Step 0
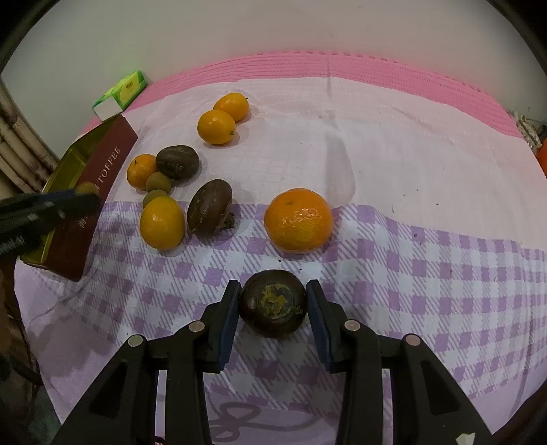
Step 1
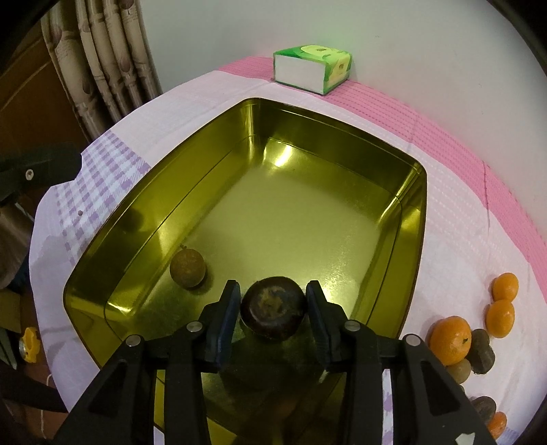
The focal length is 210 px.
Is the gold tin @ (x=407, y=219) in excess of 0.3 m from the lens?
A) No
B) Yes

A

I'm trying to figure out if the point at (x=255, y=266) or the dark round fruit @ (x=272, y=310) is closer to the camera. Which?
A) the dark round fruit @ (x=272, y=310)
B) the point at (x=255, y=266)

A

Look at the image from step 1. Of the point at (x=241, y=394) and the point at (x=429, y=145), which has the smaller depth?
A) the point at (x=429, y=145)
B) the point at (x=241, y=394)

B

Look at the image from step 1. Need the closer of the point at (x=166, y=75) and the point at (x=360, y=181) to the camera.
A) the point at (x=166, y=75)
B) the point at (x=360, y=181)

B

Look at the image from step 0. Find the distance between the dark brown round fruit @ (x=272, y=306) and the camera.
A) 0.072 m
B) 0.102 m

B

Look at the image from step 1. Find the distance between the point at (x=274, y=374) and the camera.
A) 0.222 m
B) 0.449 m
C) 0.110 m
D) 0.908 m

C

